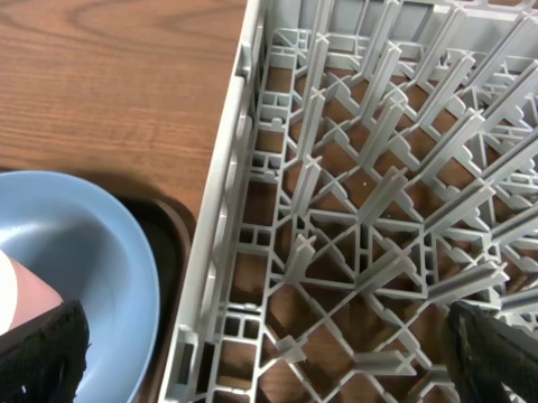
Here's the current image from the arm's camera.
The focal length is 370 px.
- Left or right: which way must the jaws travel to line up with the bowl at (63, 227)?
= left
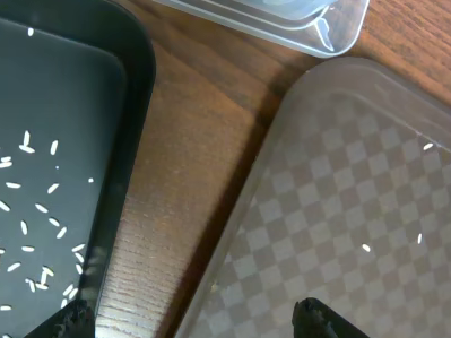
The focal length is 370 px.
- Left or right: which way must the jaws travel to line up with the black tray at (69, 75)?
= left
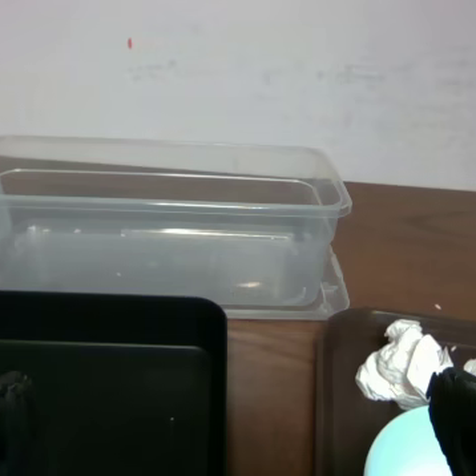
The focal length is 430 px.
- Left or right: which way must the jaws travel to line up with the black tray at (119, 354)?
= left
